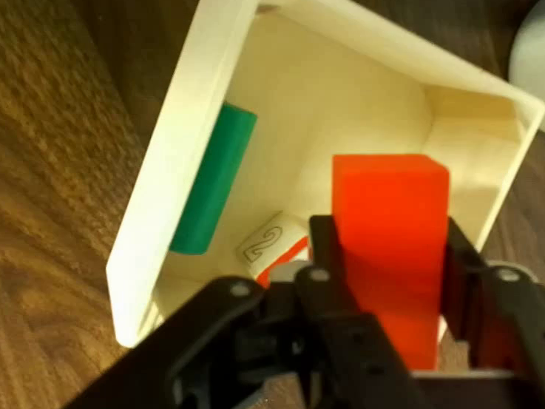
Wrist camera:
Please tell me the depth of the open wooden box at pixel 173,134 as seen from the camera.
196 mm.
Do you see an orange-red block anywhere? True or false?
True.
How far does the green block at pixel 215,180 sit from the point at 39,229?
75 mm.
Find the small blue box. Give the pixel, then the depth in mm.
No small blue box in this image.
